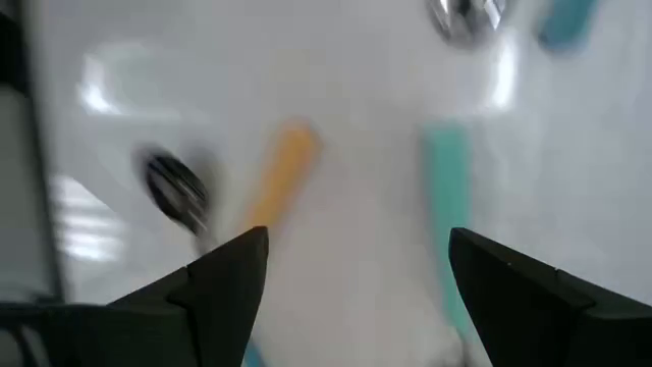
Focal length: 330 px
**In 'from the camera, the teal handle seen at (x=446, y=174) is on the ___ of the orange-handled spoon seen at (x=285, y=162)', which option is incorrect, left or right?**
left

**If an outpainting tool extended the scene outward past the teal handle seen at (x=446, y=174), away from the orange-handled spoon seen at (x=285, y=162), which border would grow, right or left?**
right

